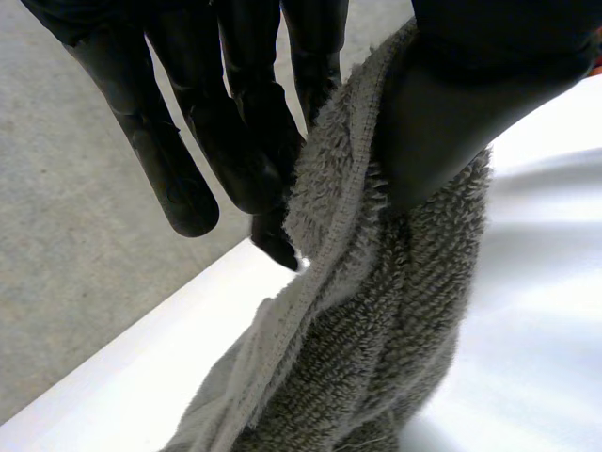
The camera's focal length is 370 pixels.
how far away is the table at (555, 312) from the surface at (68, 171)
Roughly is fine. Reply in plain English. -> They're about 29 in apart.
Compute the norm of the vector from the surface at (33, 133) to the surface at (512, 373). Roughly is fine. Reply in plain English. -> approx 30 in
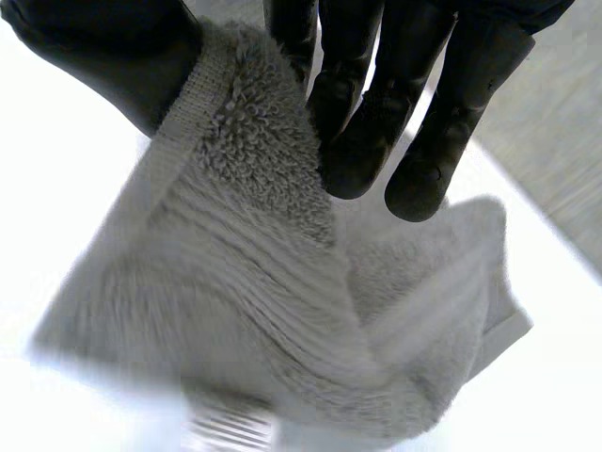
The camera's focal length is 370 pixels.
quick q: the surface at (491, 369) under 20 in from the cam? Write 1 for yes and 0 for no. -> 1
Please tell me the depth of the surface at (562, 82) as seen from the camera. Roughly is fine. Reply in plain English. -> It's about 21 in away.
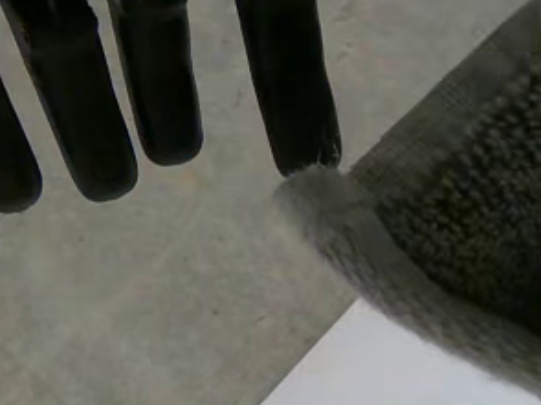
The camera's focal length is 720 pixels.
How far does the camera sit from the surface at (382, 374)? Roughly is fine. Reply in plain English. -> The surface at (382, 374) sits about 15 in away.
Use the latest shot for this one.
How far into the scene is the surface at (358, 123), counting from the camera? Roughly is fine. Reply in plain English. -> Roughly 20 in.
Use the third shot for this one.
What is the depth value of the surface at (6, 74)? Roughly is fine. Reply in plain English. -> Approximately 18 in.
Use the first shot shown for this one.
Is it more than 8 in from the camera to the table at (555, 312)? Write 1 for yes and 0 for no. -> 1
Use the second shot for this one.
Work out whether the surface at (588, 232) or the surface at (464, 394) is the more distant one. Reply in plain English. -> The surface at (588, 232) lies farther out.
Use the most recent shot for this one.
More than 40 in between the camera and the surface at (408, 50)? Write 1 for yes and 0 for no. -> 0
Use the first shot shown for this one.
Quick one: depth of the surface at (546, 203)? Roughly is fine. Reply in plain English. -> 19 in or so.
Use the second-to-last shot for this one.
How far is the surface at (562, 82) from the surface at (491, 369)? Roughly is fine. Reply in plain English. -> Close to 18 in.
